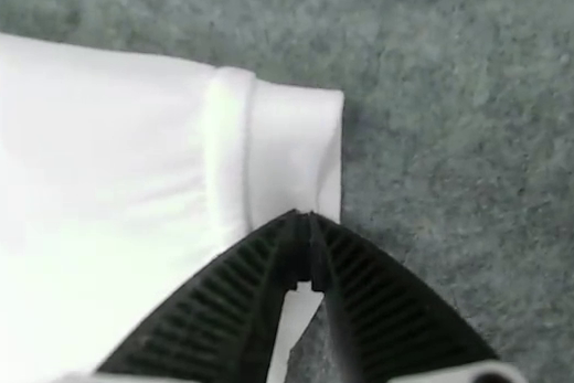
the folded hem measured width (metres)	0.021
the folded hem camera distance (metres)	0.110
